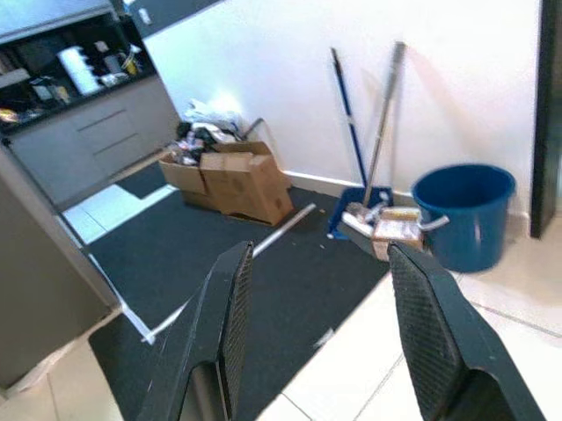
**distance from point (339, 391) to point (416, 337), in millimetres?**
Approximately 968 millimetres.

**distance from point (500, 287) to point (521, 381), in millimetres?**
Approximately 1158 millimetres.

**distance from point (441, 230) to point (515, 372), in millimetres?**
Approximately 1100 millimetres.

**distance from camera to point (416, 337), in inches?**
3.4 inches from the camera.

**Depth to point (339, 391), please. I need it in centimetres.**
I'd estimate 93.8 centimetres.

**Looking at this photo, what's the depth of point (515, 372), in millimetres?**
Roughly 63 millimetres.

